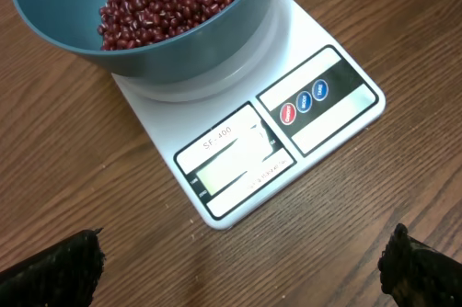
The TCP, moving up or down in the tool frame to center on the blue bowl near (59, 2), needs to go 69 mm up.
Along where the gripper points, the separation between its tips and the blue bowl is 149 mm.
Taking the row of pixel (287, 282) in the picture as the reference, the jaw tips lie above it.
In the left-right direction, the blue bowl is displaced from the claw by 126 mm left.
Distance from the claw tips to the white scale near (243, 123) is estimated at 124 mm.
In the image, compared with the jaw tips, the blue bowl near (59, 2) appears higher.
